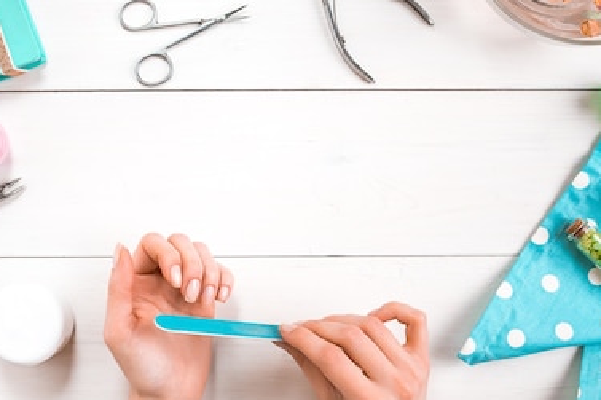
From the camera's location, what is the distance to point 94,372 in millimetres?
919

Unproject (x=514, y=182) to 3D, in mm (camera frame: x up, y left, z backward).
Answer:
(19, -235, -935)

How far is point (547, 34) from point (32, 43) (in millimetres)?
550

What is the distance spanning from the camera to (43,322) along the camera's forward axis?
865mm

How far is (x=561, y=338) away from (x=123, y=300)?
18.3 inches

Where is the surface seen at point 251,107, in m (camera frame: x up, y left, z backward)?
(0.10, 0.05, -0.92)

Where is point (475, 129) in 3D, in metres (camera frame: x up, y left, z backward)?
(0.08, -0.19, -0.93)

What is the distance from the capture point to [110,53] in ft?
3.03

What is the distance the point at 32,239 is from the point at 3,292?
7 centimetres

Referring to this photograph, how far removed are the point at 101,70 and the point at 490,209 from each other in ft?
1.50

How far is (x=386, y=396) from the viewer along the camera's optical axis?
0.76 m

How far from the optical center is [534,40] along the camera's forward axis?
0.94m

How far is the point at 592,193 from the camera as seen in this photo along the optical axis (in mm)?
923

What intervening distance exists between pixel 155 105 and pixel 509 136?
1.28ft

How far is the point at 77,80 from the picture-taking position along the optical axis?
0.92 metres

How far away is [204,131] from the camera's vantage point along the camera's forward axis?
0.92 metres

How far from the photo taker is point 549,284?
36.0 inches

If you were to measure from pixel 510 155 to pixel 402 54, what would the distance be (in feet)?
0.53
